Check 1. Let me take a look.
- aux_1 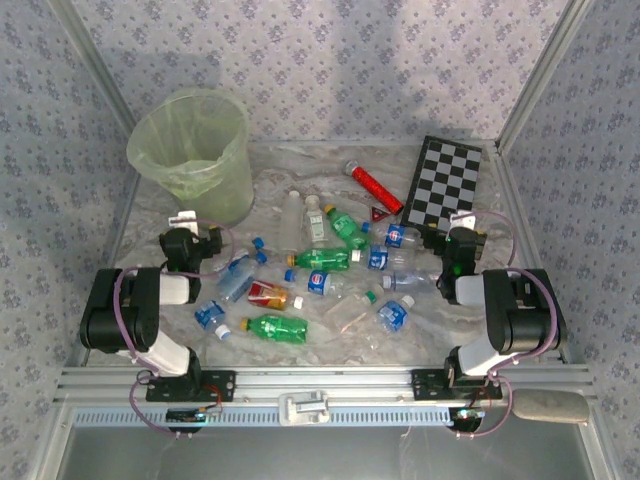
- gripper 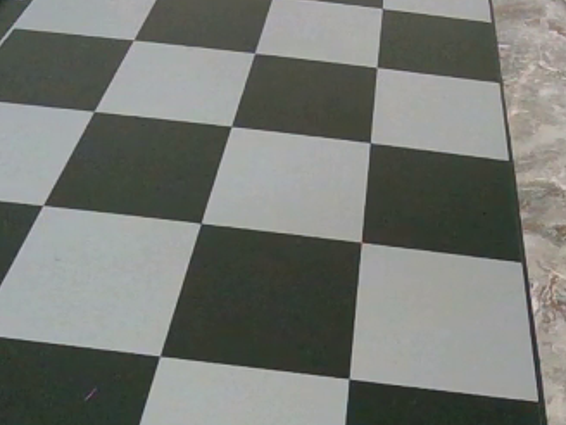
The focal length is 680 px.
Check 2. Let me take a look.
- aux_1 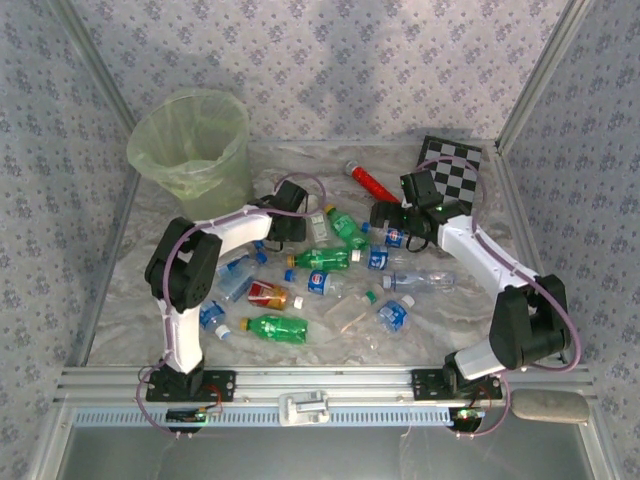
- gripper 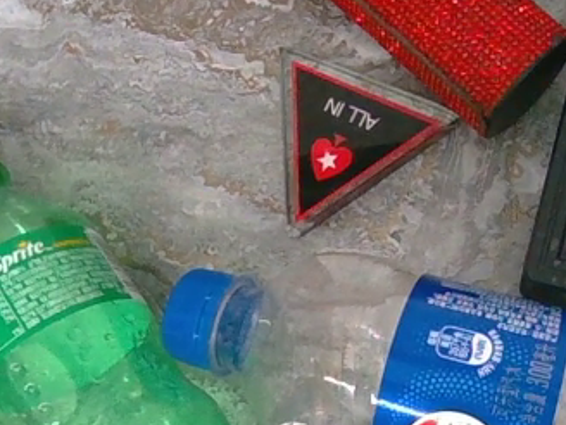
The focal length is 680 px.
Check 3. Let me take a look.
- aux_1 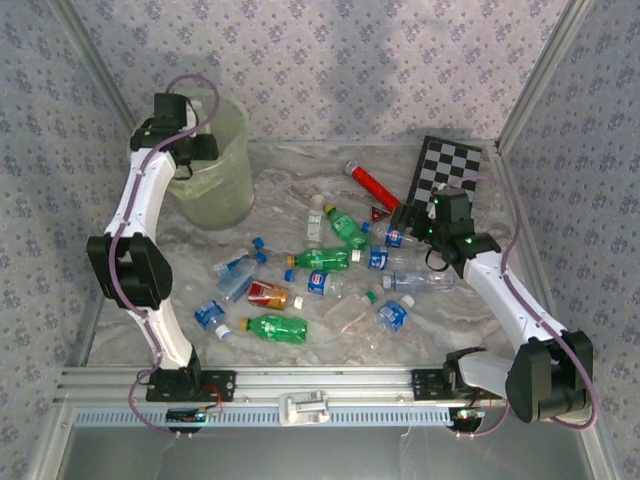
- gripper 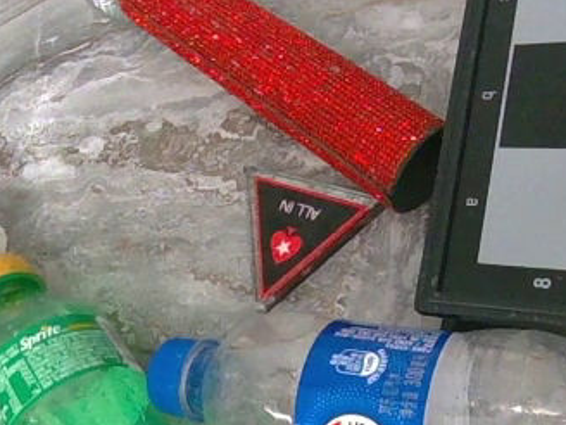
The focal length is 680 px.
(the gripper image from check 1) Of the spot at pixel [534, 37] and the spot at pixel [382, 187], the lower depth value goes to the spot at pixel [382, 187].
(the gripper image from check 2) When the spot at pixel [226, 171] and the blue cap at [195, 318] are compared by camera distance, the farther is the spot at pixel [226, 171].
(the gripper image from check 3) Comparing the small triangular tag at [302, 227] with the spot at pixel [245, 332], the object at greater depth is the small triangular tag at [302, 227].
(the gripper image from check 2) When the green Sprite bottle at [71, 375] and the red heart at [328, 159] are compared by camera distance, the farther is the red heart.
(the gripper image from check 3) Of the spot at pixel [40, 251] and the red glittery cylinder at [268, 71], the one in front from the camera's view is the red glittery cylinder at [268, 71].
